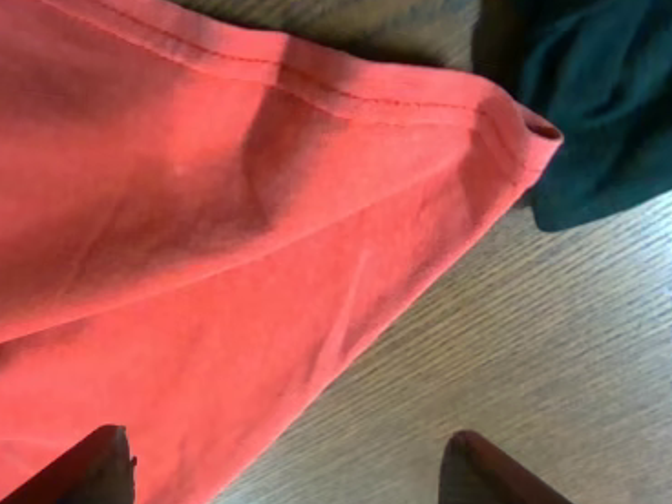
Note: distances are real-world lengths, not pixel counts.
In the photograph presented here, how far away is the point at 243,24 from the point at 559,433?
6.72 inches

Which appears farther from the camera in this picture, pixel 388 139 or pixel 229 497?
pixel 229 497

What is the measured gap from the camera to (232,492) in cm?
23.2

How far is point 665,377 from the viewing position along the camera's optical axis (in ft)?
0.663

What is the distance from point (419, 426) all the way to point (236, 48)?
0.141 meters

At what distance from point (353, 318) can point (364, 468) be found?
7.0 centimetres

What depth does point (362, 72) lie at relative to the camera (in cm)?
15.6

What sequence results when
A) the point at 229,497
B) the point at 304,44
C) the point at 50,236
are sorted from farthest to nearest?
the point at 229,497
the point at 50,236
the point at 304,44

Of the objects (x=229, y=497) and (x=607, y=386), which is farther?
(x=229, y=497)

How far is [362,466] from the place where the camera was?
224mm

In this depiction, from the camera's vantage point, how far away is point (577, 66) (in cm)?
14.5

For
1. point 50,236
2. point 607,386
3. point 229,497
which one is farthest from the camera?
point 229,497

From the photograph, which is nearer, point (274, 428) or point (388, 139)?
point (388, 139)

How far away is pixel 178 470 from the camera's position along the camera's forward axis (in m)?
0.218

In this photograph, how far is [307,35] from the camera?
156 millimetres

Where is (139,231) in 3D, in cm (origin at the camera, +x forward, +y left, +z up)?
(17.6, 6.0, 0.6)

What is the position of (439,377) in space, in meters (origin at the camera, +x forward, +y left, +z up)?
(0.205, -0.034, -0.042)

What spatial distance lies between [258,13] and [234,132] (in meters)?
0.032

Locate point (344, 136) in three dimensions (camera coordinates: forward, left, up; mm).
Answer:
(161, -2, 31)

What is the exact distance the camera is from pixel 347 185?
16.6 centimetres

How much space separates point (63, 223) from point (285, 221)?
70 millimetres

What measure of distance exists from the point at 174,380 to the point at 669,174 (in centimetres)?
16.1

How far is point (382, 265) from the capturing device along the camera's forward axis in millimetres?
180
